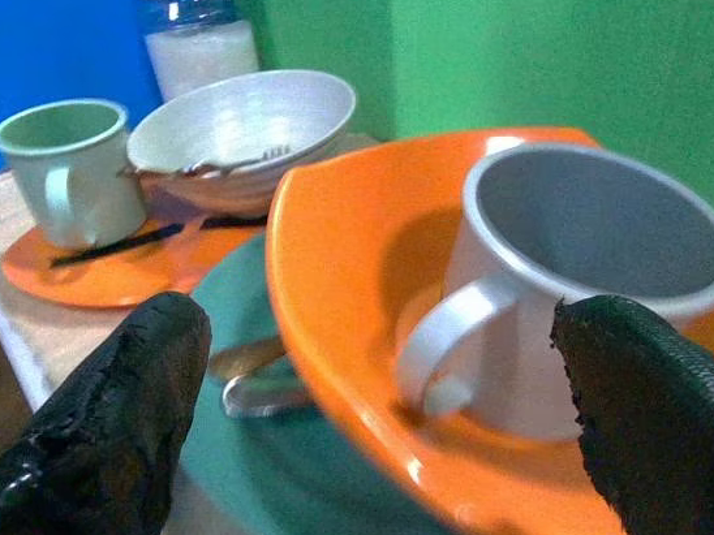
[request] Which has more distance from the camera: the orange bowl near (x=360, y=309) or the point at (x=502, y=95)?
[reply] the point at (x=502, y=95)
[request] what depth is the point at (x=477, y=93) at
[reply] 37.3 cm
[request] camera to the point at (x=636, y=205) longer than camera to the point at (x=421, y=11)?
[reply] no
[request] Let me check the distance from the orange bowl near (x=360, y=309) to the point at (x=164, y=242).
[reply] 19.2 cm
